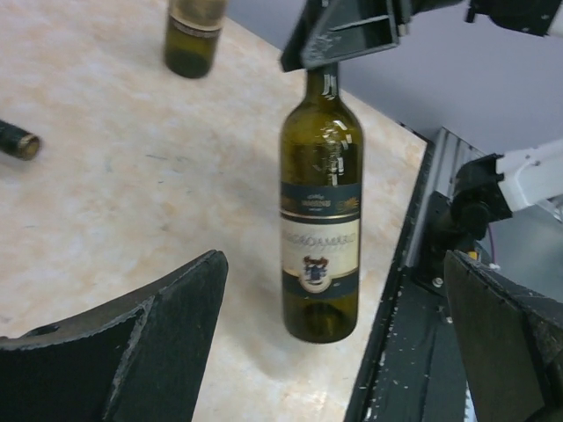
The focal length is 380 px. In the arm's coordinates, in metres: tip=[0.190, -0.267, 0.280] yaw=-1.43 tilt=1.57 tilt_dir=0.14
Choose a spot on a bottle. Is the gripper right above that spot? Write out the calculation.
Bottle: pixel (320, 132)
Where the gripper would land: (227, 411)
Gap right in the image ≈ 0.013 m
Gap up in the image ≈ 0.161 m
Image right, in the arm's axes = (cos(yaw), sin(yaw)) = (cos(-1.43), sin(-1.43)) = (0.140, -0.990)
Image up, in the arm's axes = (-sin(yaw), cos(yaw)) = (0.990, 0.140)
Move = gap right × image right + gap up × image up = 0.013 × (0.140, -0.990) + 0.161 × (0.990, 0.140) = (0.161, 0.010) m
New position = tip + move = (0.190, -0.267) + (0.161, 0.010) = (0.351, -0.257) m
Distance to move = √(0.161² + 0.010²) = 0.161 m
Lined up (within 0.02 m)? 0.161 ≥ 0.02, so no
